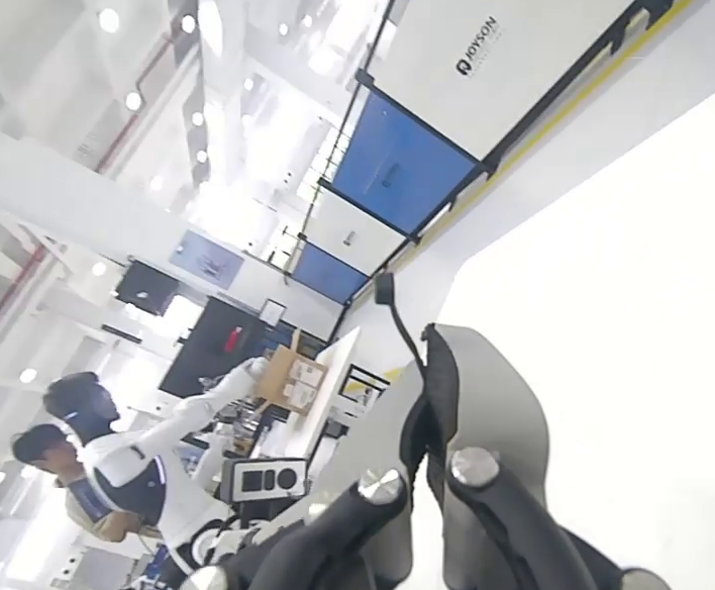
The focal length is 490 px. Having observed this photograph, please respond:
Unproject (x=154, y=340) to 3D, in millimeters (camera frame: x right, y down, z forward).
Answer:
(-2535, 664, 6474)

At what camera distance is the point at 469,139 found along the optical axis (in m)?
3.173

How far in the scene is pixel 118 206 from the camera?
6.176 m

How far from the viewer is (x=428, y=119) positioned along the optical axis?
319.7 cm

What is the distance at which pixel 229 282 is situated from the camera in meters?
6.057

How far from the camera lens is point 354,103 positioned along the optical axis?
3403mm

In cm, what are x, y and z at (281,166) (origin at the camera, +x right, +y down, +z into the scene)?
(-91.0, -174.7, 703.4)

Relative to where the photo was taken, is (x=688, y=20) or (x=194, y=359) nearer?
(x=688, y=20)

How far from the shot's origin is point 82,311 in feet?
22.302

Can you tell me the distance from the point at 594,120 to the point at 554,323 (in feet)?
6.748

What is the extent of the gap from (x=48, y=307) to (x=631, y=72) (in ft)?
23.193

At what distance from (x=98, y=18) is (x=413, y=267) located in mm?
5154

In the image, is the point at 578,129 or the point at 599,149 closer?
the point at 599,149

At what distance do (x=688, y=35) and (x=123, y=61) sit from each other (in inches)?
273.52

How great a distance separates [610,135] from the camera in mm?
1865

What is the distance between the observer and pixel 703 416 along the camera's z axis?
9.35 inches

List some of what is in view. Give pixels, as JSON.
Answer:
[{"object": "black zip tie", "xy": [393, 305]}]

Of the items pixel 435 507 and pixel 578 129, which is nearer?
pixel 435 507
